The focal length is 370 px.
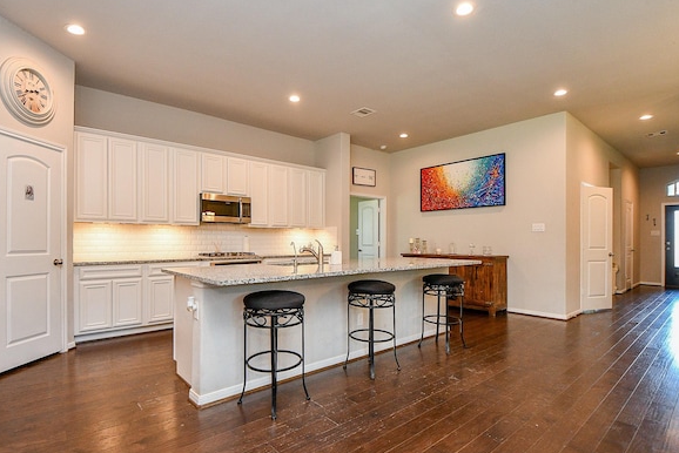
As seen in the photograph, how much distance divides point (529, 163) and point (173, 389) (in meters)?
5.51

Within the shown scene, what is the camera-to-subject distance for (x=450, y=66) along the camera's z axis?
386cm

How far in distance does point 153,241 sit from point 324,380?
10.3 ft

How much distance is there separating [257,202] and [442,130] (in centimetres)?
329

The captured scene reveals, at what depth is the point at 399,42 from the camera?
3380mm

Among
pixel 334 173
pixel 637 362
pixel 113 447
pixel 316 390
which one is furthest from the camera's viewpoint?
pixel 334 173

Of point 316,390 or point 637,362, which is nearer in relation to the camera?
point 316,390

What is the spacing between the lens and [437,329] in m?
4.00

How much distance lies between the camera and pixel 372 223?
775cm

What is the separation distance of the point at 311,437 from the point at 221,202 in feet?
12.0

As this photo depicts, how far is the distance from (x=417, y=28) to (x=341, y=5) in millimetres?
738

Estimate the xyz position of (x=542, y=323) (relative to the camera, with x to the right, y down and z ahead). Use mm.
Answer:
(2727, 1305, 5075)

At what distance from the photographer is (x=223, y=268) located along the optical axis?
10.3 feet

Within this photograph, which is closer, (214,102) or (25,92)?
(25,92)

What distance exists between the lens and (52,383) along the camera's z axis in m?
2.84

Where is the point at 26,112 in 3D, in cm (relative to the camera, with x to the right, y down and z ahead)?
(-282, -103, 319)

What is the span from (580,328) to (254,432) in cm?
447

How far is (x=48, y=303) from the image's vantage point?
343 cm

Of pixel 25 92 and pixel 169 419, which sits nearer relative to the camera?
pixel 169 419

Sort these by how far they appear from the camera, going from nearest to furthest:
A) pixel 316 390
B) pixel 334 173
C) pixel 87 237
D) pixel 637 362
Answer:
pixel 316 390
pixel 637 362
pixel 87 237
pixel 334 173

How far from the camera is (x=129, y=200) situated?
4.32m

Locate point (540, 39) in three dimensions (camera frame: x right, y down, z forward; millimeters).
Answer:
(1803, -1684, 3336)

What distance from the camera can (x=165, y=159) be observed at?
4607mm
